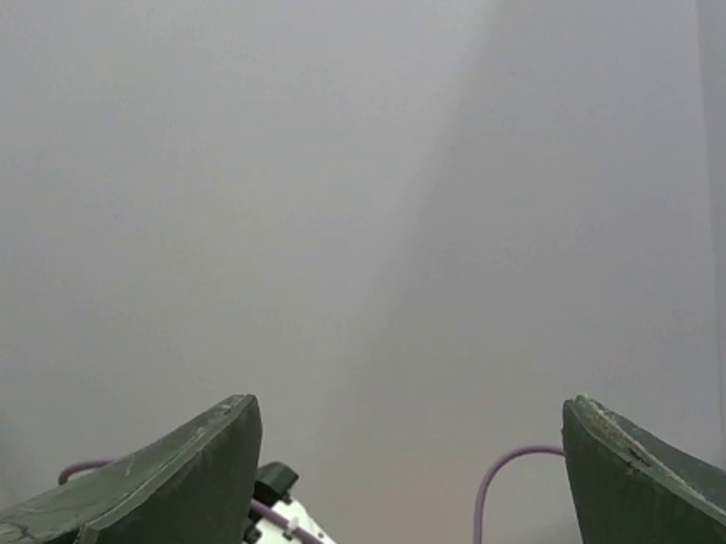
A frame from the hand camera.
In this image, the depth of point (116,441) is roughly 79.3 cm.
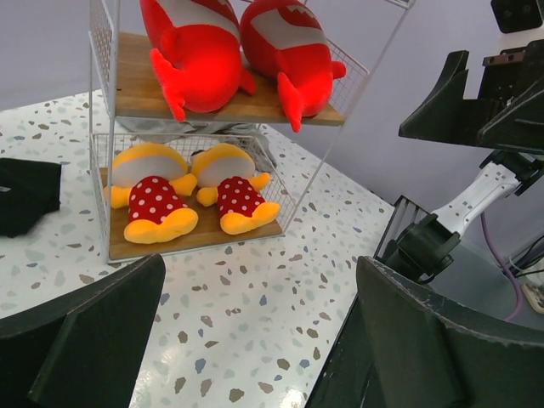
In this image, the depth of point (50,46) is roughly 61.4 cm.
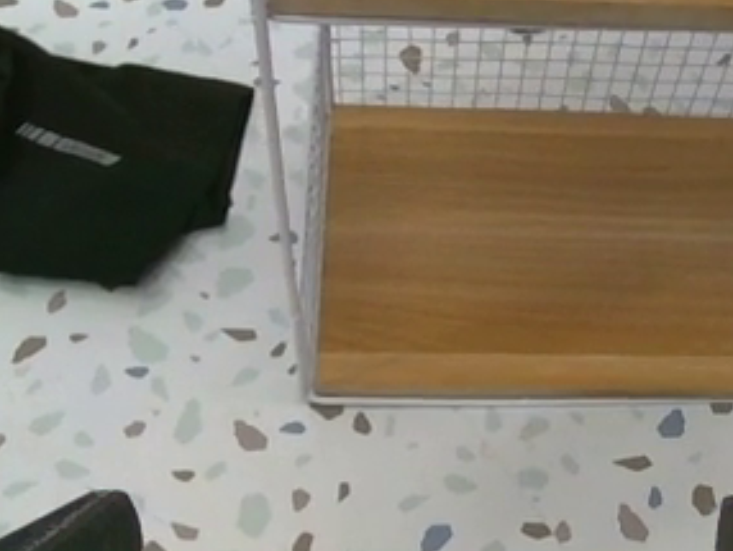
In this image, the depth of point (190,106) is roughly 60.2 cm.
